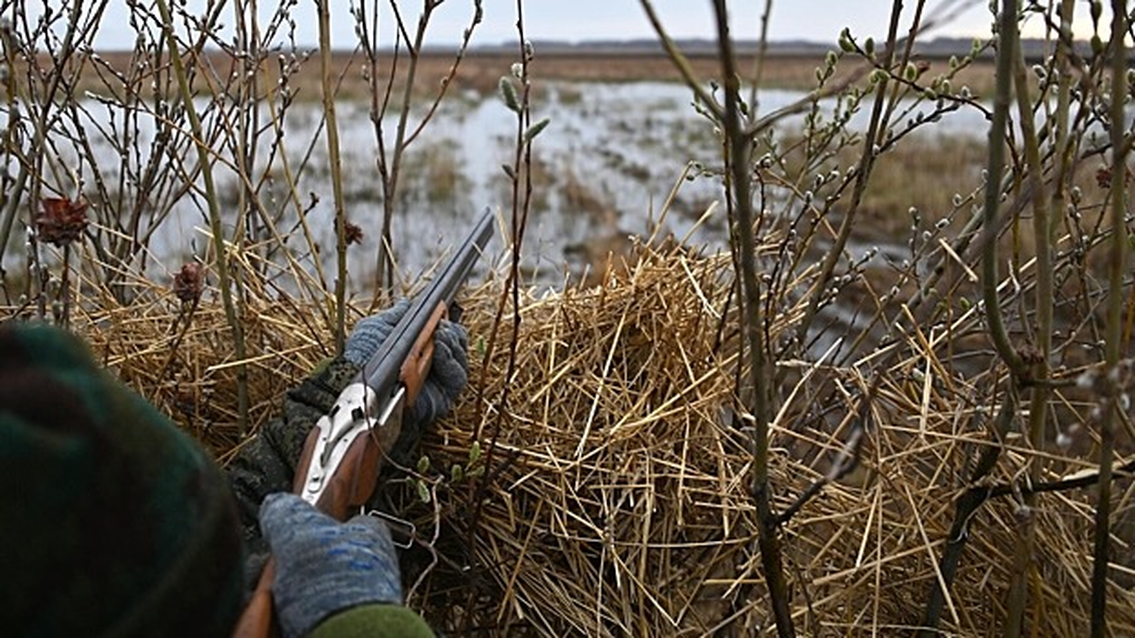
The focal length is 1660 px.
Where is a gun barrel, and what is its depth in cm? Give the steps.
Position in the image: (425, 310)
Edge pixels: (370, 387), (490, 212)
Size in the image = sqrt((490 - 370)^2 + (387 - 212)^2) = 212 px
Real size: about 26.8 cm
Distance = focal length * real size / size in the image = 1660 * 26.8 / 212 = 209.8 cm
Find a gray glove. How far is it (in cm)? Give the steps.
Position in the image: (434, 385)
Edge pixels: (390, 307), (436, 420)
Size in the image = sqrt((436 - 390)^2 + (420 - 307)^2) = 122 px
Real size: about 15.5 cm
Distance = focal length * real size / size in the image = 1660 * 15.5 / 122 = 210.9 cm
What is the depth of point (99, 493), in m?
1.470
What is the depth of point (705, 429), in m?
2.175
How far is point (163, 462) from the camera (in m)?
1.519
